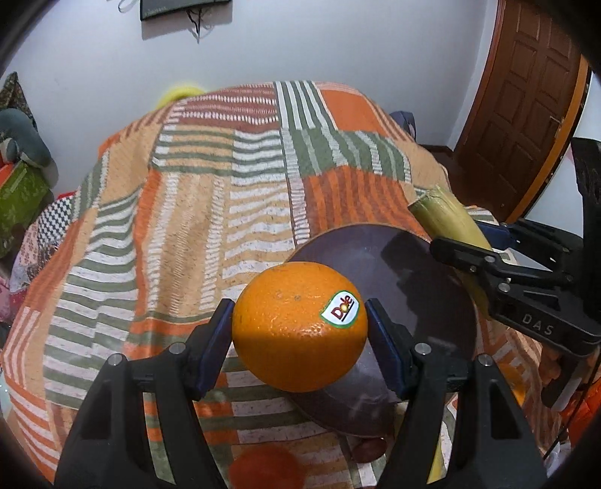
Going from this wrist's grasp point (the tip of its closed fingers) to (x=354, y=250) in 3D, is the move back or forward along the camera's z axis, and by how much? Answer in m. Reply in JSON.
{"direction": "forward", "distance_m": 0.084}

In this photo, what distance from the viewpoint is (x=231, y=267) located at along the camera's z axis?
0.209 meters

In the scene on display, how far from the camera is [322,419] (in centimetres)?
13.0

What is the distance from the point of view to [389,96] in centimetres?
119.6

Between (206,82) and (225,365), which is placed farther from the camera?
(206,82)

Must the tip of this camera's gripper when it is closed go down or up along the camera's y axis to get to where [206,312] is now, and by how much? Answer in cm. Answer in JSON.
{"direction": "down", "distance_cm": 2.6}

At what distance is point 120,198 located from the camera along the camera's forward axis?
0.255m

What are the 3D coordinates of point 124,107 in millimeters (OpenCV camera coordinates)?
(-853, -649, 717)

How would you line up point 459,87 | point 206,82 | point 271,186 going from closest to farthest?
point 271,186
point 206,82
point 459,87

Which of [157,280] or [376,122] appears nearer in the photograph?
[157,280]

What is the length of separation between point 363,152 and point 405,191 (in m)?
0.089

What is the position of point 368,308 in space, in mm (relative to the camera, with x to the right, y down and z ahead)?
(32, 32, 104)

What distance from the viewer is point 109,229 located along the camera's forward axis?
229 mm

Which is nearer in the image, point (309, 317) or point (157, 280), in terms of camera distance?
point (309, 317)

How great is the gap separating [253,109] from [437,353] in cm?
44.8

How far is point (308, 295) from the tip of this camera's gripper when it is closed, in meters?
0.040

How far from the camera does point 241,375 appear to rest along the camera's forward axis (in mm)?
149

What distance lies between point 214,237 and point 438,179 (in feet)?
1.351

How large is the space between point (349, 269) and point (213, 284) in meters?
0.127

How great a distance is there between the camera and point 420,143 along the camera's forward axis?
63.48 inches

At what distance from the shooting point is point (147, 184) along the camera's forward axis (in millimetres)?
232

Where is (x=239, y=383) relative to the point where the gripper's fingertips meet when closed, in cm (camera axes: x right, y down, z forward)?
(-4.6, 7.1, 1.5)

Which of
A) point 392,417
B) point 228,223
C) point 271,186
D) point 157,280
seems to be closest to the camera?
point 392,417

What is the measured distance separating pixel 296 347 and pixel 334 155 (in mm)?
301

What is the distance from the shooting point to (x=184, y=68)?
73.1cm

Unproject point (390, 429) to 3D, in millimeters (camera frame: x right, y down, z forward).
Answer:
(67, 141, 122)

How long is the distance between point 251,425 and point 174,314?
0.381 feet
